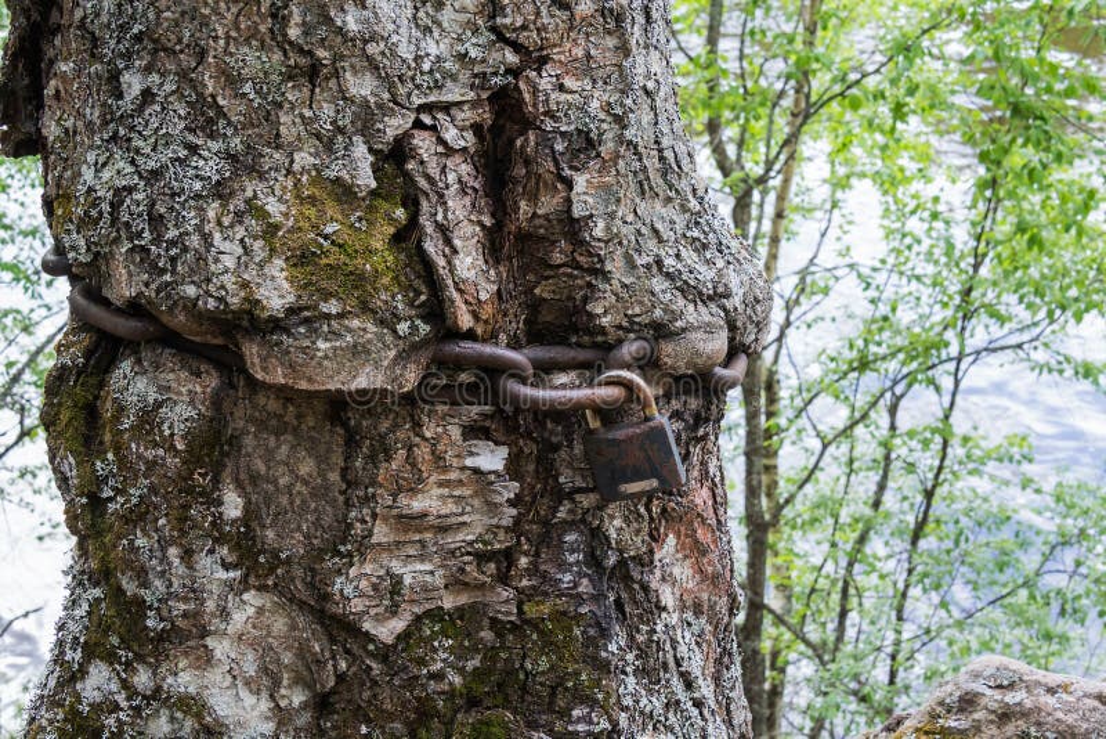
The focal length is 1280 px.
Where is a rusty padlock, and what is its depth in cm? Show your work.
Position in the image: (632, 447)
Edges: (618, 370), (642, 494)
Size in the image = √((642 - 618)² + (494 - 370)²) = 126 px
Actual size ≈ 7.5 cm
Depth = focal length × actual size / size in the image = 1280 × 7.5 / 126 = 76.2 cm
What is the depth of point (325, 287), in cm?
70.4
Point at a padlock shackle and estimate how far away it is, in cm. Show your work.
Position in the image: (632, 388)
Edges: (603, 372), (658, 411)
Size in the image = √((658 - 603)² + (411 - 372)²) = 67 px
Actual size ≈ 4.0 cm
Depth = focal length × actual size / size in the image = 1280 × 4.0 / 67 = 76.4 cm
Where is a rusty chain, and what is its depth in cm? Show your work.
Position in the image: (445, 353)
Edges: (69, 309), (733, 386)
Size in the image = √((733 - 69)² + (386 - 309)²) = 668 px
Actual size ≈ 39.2 cm
Depth = focal length × actual size / size in the image = 1280 × 39.2 / 668 = 75.1 cm
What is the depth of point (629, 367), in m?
0.776
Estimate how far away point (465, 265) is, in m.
0.738
